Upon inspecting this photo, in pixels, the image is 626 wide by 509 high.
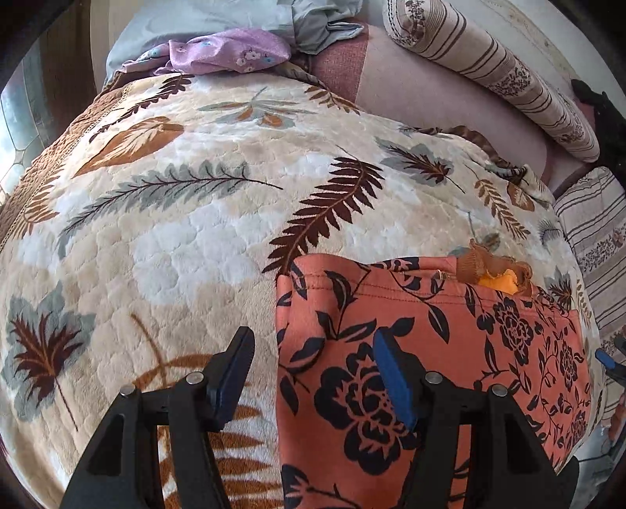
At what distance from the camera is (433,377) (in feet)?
0.24

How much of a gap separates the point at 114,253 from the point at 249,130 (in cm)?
21.3

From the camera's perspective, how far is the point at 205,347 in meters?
0.14

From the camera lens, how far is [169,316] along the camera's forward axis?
138 millimetres

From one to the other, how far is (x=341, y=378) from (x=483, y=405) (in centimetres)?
7.5

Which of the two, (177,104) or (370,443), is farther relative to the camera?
(177,104)

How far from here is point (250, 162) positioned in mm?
229

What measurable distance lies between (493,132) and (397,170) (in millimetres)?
392

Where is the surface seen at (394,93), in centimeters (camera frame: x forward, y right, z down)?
(37.2, 16.8, -35.8)

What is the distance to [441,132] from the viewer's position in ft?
1.37

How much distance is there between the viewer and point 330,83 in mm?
377

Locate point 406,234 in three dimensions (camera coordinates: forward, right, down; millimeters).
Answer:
(228, 95, -35)

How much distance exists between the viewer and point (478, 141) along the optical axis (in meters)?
0.39

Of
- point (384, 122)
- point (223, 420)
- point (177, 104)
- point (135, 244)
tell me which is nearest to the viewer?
point (223, 420)

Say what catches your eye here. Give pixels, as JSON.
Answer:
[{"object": "crumpled lilac cloth", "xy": [231, 51]}, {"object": "striped bolster", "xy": [489, 74]}]

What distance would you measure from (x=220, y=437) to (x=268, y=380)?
48 mm

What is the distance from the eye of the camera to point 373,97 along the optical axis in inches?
15.14

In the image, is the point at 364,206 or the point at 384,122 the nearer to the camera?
the point at 364,206
